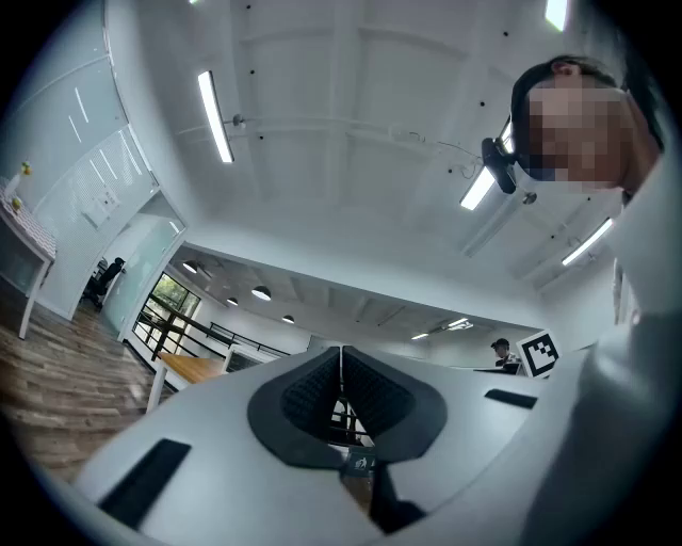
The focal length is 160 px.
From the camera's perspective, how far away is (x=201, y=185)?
2458mm

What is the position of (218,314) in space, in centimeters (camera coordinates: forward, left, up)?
(718.4, 635.5, -242.5)

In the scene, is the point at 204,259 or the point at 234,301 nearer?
the point at 204,259

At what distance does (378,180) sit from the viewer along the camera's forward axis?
2.572m

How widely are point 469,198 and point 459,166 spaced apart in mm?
921

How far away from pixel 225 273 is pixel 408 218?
24.491ft

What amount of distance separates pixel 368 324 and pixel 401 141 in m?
7.651

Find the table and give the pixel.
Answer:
[191,367]

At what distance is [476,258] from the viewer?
9.349 ft

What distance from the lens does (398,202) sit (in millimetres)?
2800

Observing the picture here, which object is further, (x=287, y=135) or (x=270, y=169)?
(x=270, y=169)

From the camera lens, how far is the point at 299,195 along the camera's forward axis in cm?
316.8

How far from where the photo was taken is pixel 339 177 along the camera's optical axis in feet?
8.788

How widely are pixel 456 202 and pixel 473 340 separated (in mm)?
5887

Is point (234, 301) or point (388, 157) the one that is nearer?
point (388, 157)

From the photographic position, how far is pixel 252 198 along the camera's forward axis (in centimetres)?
319.0

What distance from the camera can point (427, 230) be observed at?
2.997m

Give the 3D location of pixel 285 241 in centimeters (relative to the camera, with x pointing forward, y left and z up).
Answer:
(262.0, 91.6, 45.3)
